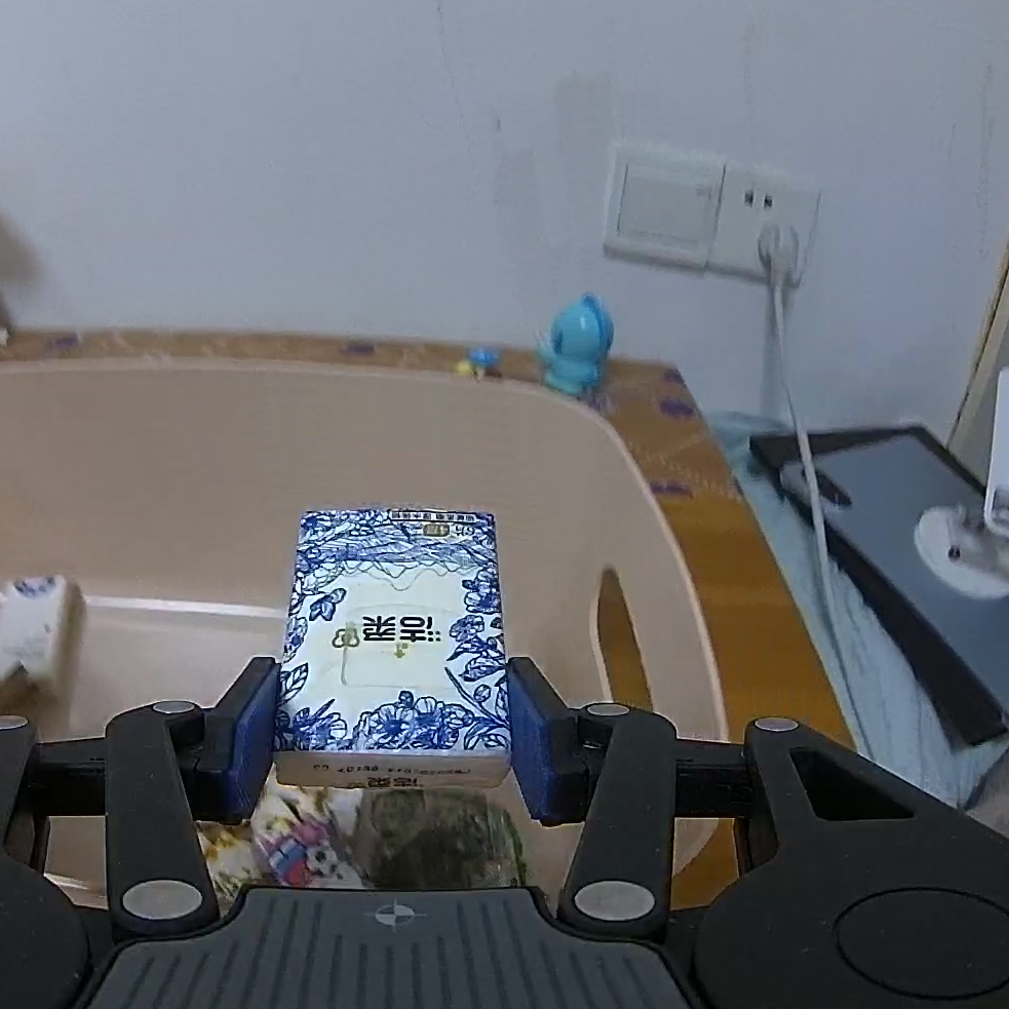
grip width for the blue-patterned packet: 4.0 centimeters.
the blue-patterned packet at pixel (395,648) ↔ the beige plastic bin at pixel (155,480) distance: 19.9 centimeters.
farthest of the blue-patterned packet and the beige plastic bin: The beige plastic bin.
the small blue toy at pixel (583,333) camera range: 51.3 centimeters.
